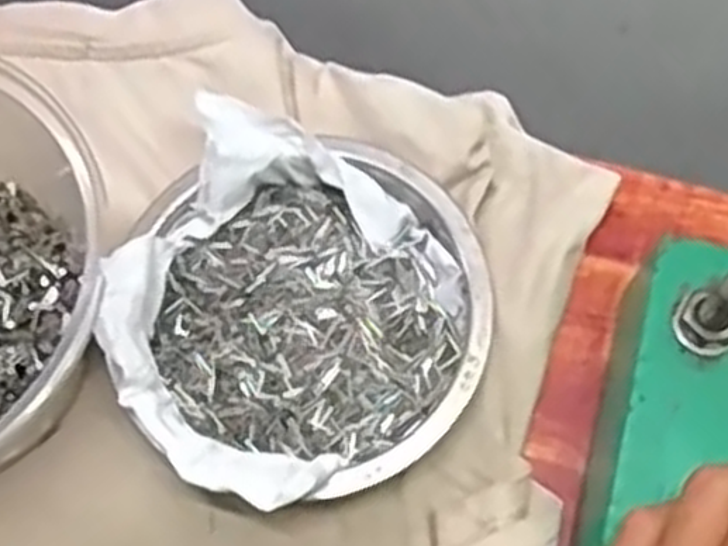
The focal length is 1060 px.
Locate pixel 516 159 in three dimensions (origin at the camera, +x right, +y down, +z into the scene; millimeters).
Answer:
(55, -41, 381)

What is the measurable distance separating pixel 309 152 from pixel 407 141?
0.035m

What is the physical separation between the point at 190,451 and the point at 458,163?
134mm

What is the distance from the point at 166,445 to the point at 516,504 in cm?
10.9

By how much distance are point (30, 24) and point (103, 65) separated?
3.6cm

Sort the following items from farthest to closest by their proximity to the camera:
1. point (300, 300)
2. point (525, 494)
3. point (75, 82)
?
point (75, 82)
point (300, 300)
point (525, 494)

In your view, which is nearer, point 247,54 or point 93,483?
point 93,483

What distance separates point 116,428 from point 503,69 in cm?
25.6

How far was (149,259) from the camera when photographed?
33.5cm

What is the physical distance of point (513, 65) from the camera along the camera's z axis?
1.641 feet

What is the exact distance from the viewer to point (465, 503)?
33.4 centimetres

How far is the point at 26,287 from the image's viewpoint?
346mm

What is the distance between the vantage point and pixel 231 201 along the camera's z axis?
1.194ft

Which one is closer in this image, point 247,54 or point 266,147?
point 266,147

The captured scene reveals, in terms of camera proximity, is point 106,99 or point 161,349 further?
point 106,99

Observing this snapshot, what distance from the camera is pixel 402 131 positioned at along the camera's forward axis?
373 millimetres

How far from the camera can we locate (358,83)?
1.270 ft

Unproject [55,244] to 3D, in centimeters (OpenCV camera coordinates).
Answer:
(-10.2, -1.0, 35.3)

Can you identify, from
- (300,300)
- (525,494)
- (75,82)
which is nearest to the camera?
(525,494)

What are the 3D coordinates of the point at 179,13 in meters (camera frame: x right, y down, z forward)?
(-0.069, -0.097, 0.398)

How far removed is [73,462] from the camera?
1.147ft

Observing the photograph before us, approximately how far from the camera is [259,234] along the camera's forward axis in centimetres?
37.3

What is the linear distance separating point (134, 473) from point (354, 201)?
117 millimetres
